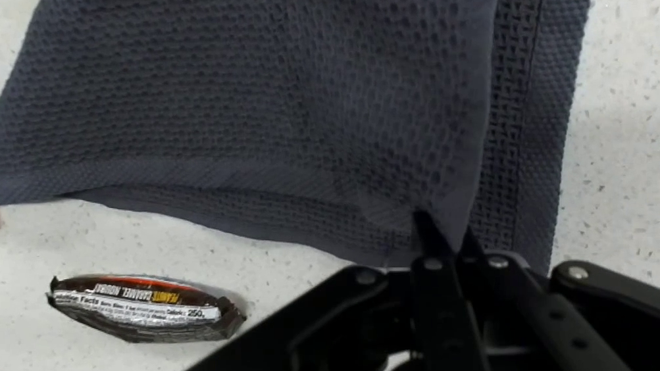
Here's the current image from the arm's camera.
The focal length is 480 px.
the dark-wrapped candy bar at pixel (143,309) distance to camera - 28 cm
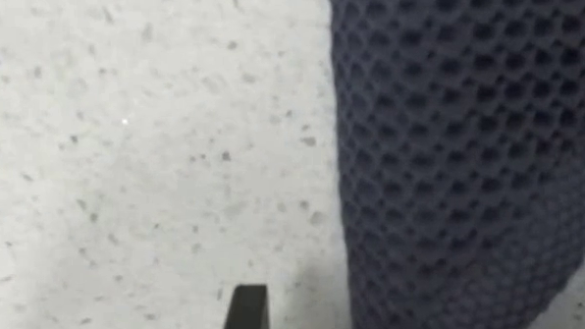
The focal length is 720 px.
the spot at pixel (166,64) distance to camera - 17 cm
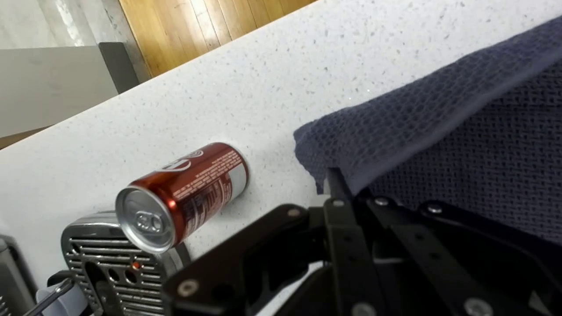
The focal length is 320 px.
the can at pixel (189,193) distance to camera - 23 cm
